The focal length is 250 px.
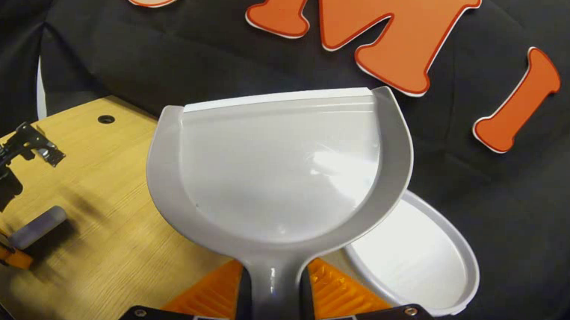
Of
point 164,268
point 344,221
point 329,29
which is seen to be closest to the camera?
point 344,221

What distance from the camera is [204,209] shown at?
160 mm

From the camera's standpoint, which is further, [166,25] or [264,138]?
[166,25]

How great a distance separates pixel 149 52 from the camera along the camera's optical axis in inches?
17.24

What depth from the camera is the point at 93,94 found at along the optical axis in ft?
1.64

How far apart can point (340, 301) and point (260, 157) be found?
121 millimetres

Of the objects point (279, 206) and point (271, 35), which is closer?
point (279, 206)

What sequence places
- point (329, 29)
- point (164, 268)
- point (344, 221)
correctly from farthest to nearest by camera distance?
1. point (329, 29)
2. point (164, 268)
3. point (344, 221)

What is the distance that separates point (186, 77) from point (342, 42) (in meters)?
0.34

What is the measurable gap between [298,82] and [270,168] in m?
0.34

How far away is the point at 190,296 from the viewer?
85 mm

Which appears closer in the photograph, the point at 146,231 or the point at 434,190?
the point at 146,231

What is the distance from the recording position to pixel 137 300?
21.0 cm

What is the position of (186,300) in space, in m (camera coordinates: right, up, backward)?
(-0.041, -0.070, -0.081)

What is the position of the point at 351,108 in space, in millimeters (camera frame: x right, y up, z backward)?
(52, 45, -176)

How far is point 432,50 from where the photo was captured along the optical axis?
0.33 metres

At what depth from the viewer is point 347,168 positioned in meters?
0.17

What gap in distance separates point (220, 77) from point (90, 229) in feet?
1.33

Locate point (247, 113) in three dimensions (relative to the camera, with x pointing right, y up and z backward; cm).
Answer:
(-2.9, 4.1, -18.0)

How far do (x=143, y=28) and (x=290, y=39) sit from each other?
0.35 metres

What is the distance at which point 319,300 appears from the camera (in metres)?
0.09

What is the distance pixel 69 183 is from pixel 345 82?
55.5 cm

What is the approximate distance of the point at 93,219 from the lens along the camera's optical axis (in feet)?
0.89
